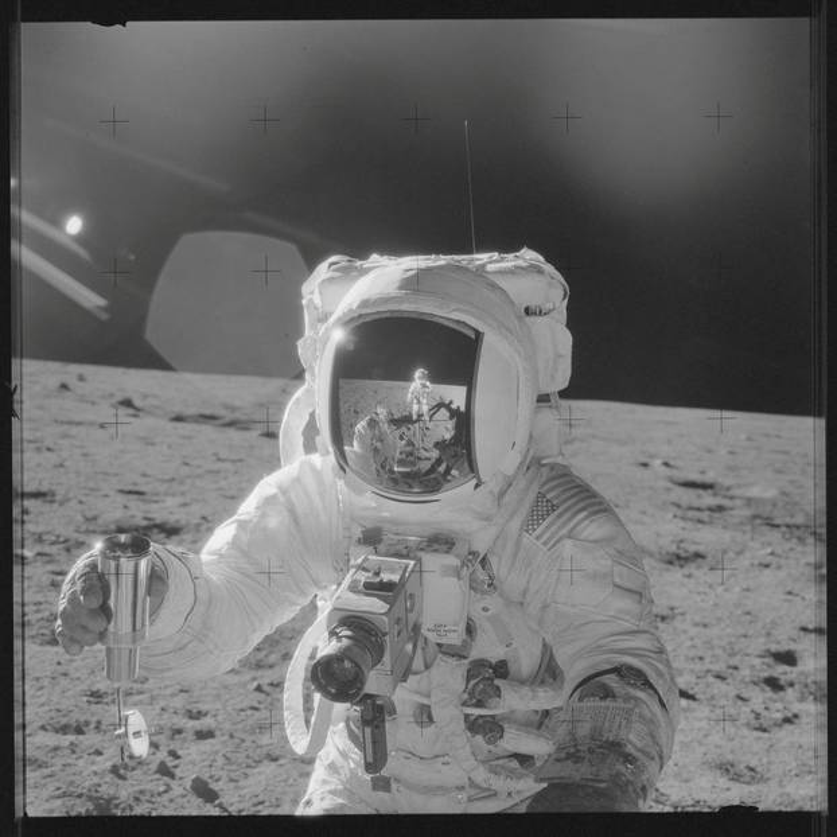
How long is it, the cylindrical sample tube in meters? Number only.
0.2
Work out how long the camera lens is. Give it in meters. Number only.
0.1
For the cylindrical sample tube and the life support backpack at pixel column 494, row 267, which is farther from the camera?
life support backpack
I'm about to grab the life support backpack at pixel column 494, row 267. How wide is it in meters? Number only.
0.4
